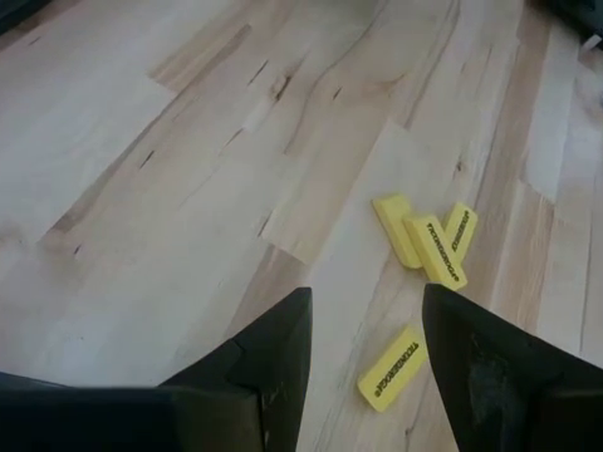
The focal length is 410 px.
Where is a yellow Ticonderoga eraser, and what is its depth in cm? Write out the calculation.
Pixel: (385, 381)
Endpoints: (381, 356), (409, 381)
Apparent span = sqrt((409 - 381)^2 + (381 - 356)^2) = 38 px
Physical span ≈ 2.3 cm
Depth = focal length * physical span / apparent span = 410 * 2.3 / 38 = 24.8 cm
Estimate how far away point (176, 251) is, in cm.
23.1
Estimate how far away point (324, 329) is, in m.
0.246
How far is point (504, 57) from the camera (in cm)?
43.3
